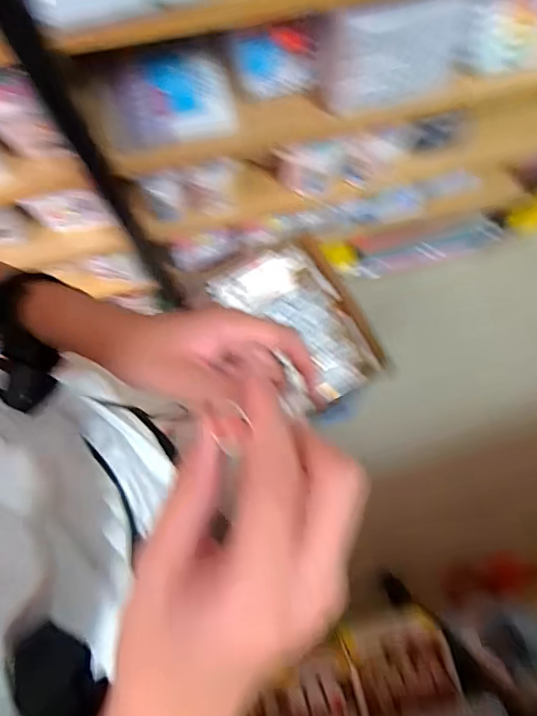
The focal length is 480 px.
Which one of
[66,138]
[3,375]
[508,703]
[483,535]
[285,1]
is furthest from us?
[483,535]

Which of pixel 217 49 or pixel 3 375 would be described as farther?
pixel 217 49

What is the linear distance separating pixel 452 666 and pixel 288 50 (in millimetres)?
920

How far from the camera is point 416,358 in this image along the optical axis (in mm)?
1254

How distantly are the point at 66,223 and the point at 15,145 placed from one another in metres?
0.226

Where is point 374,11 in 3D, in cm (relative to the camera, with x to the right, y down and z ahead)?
(11.5, -37.7, 47.4)

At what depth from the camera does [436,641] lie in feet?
2.731

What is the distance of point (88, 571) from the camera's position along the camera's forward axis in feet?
1.091

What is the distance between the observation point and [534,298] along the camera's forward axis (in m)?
1.283

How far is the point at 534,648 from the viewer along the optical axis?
0.826 meters

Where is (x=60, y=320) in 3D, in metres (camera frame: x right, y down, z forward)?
(-0.135, -0.026, 0.309)

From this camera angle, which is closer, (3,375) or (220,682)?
(220,682)

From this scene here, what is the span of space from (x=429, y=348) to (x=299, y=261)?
505mm

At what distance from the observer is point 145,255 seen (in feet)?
2.730

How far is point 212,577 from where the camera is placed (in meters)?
0.175

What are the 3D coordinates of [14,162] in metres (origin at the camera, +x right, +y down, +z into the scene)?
(-0.321, -0.249, 0.570)

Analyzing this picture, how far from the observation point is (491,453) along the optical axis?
4.751 feet

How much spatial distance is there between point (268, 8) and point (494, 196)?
809 mm

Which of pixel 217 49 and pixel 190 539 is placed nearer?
pixel 190 539

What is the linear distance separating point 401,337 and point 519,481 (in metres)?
0.546

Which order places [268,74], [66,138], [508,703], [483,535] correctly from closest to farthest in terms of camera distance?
[66,138]
[268,74]
[508,703]
[483,535]

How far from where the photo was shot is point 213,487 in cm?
18.2

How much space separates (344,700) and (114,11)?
3.143 ft
